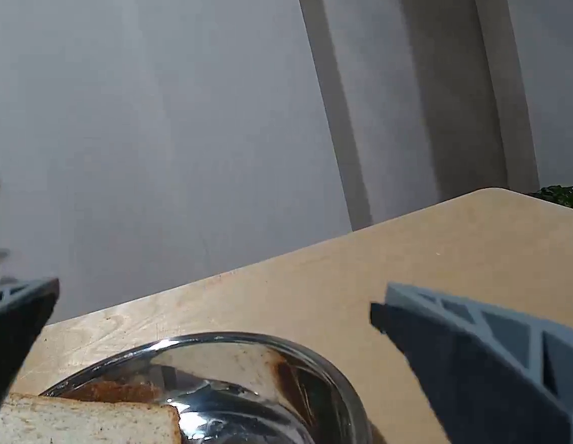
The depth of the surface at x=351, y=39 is 1.8m.
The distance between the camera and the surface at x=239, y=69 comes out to 1.5m.
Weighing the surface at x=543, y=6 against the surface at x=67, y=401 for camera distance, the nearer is the surface at x=67, y=401.
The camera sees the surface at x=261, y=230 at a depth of 1.7m.
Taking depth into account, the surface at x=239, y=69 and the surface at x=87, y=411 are 1.4m apart.
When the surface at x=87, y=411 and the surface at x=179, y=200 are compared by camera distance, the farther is the surface at x=179, y=200.
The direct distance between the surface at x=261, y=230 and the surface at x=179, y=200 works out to 0.3m.
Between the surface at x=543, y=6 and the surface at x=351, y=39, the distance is 0.7m.
